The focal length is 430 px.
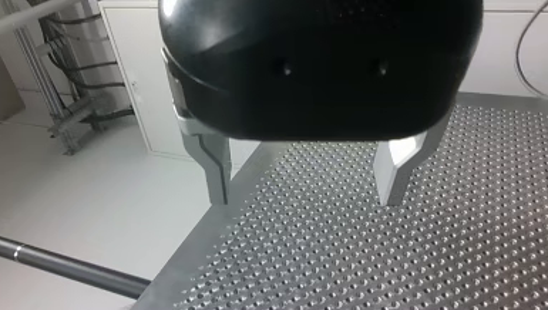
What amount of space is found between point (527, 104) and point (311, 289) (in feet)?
1.923

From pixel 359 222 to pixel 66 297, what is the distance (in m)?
1.245

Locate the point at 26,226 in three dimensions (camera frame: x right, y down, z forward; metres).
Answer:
(-0.993, 0.289, 1.731)

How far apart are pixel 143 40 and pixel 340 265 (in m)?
1.441

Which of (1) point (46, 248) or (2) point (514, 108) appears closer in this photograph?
(2) point (514, 108)

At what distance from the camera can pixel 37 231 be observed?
5.584 ft

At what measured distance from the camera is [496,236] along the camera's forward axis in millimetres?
550

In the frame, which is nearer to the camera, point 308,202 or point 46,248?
point 308,202

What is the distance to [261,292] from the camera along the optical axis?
0.515 m

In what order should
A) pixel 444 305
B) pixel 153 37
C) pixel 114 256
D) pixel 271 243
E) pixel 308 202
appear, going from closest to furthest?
1. pixel 444 305
2. pixel 271 243
3. pixel 308 202
4. pixel 114 256
5. pixel 153 37

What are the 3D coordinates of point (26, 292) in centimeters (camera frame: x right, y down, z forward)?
(-85.9, 47.7, 148.7)

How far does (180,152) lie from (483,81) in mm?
1312

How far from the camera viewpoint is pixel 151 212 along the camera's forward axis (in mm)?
1725

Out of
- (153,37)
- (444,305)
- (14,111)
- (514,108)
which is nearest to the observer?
(444,305)

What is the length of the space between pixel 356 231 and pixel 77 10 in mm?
1990

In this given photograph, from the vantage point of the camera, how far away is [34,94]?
8.065ft

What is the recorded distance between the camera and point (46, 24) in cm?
208.4

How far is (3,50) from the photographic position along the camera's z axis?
2339 mm

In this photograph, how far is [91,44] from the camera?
211.6cm

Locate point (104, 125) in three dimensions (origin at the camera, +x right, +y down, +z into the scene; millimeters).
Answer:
(-917, -157, 2358)

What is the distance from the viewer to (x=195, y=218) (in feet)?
5.486

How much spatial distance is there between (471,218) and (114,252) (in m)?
1.322

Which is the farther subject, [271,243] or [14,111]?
[14,111]
